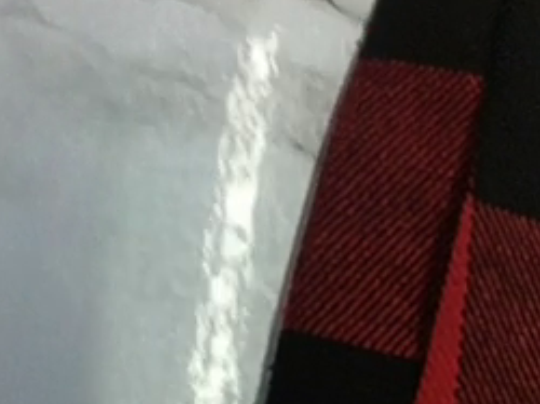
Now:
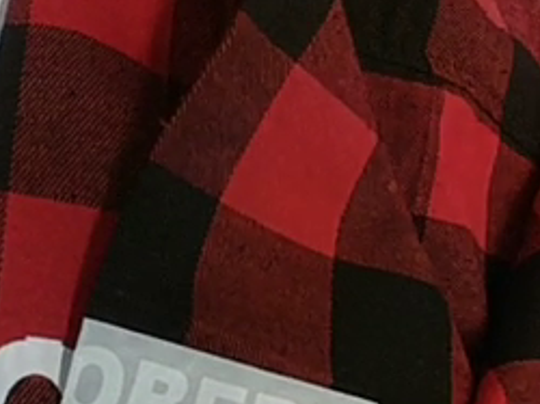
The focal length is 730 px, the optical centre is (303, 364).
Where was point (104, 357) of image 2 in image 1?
out of view
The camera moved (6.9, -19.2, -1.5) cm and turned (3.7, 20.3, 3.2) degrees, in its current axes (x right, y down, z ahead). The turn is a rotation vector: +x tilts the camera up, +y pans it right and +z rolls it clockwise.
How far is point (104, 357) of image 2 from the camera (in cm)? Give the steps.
In image 1: out of view, so can't triangulate
Depth ≈ 14.4 cm
